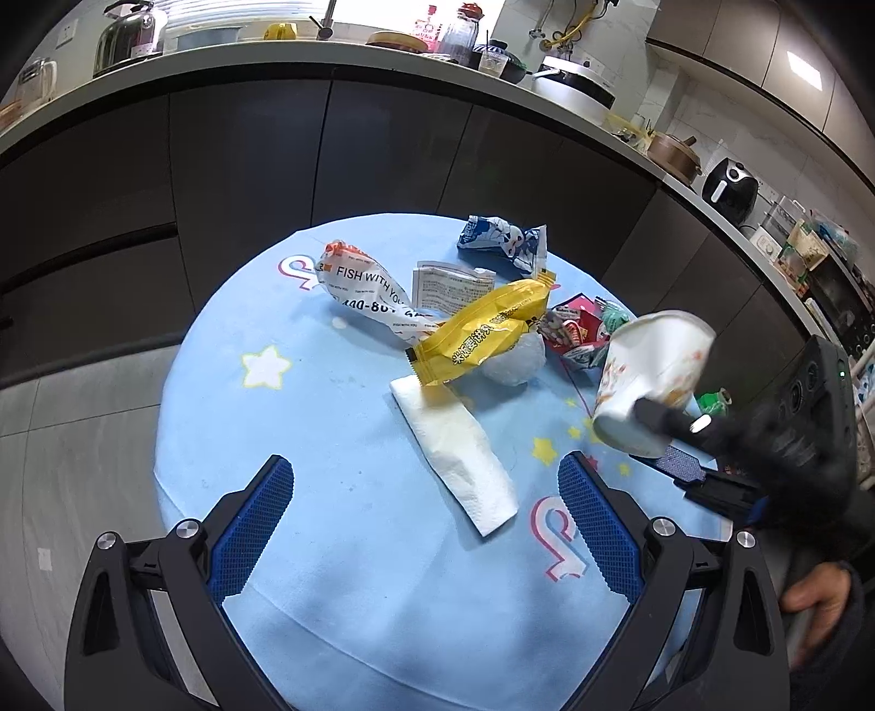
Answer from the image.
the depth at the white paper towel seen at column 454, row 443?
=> 20.6 centimeters
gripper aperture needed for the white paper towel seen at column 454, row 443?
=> 4.1 centimeters
